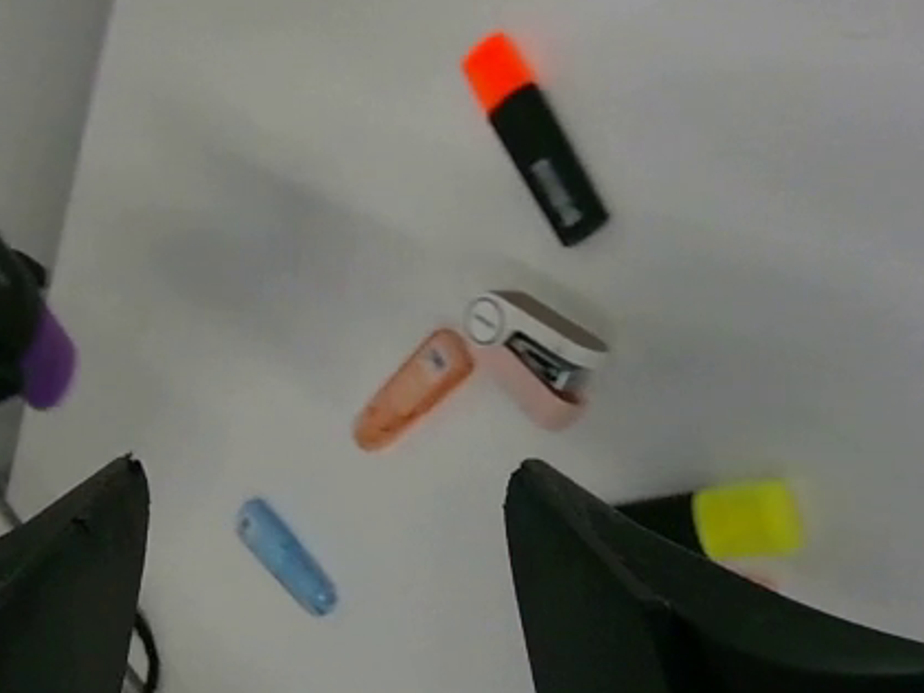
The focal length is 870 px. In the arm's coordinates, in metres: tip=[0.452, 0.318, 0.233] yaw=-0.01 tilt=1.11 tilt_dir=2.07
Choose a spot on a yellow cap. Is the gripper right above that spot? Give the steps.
Yellow cap: pixel (746, 518)
Going straight down, the gripper lands at: (788, 418)
Offset right in the picture ~ -0.011 m
Offset up in the picture ~ -0.036 m
Picture right, in the arm's axes = (cos(yaw), sin(yaw)) = (cos(-0.01), sin(-0.01)) = (1.000, -0.010)
Picture up, in the arm's axes = (-sin(yaw), cos(yaw)) = (0.010, 1.000)
Move = offset right * picture right + offset up * picture up = -0.011 * (1.000, -0.010) + (-0.036) * (0.010, 1.000) = (-0.011, -0.036) m
New position = tip + move = (0.452, 0.318) + (-0.011, -0.036) = (0.441, 0.282) m
Length of the move = sqrt((-0.011)**2 + (-0.036)**2) = 0.038 m
Lined up (within 0.02 m)? 0.038 >= 0.02, so no
